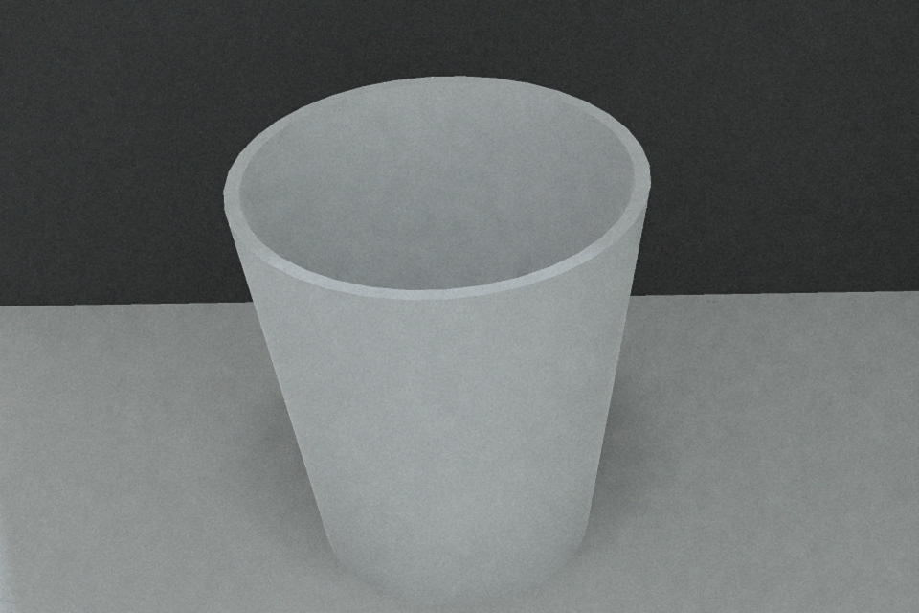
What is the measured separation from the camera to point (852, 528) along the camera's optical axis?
407 mm

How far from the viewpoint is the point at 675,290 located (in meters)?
0.481

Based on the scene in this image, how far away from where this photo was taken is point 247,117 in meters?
0.456

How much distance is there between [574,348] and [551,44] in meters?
0.112

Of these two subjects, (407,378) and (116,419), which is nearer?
(407,378)

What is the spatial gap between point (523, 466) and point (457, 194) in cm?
7.1

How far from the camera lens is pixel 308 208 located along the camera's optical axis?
0.397 m

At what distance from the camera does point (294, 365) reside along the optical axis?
36.2 cm

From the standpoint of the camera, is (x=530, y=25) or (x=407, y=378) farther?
(x=530, y=25)

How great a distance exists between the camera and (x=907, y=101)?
44.7 centimetres

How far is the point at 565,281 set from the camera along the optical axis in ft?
1.115

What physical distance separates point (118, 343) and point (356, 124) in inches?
4.41

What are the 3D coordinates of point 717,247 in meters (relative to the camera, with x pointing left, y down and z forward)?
(-0.065, -0.015, 0.473)

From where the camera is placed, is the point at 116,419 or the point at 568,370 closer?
the point at 568,370

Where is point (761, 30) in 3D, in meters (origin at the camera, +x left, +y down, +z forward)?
(-0.071, -0.065, 0.438)

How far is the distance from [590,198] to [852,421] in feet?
0.306

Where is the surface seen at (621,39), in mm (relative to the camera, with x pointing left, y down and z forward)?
(-38, -63, 441)

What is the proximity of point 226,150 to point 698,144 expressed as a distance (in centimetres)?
11.6

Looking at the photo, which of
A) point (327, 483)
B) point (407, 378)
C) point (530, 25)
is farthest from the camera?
point (530, 25)

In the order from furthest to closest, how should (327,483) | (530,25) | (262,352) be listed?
(262,352)
(530,25)
(327,483)

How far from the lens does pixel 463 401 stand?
351mm

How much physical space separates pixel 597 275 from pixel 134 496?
137 mm

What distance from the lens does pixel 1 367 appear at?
0.470 meters
